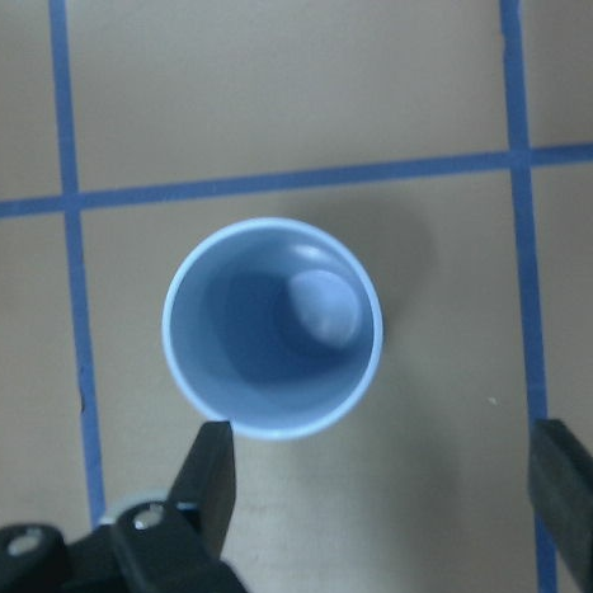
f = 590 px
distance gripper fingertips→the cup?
It measures 6.3 in.
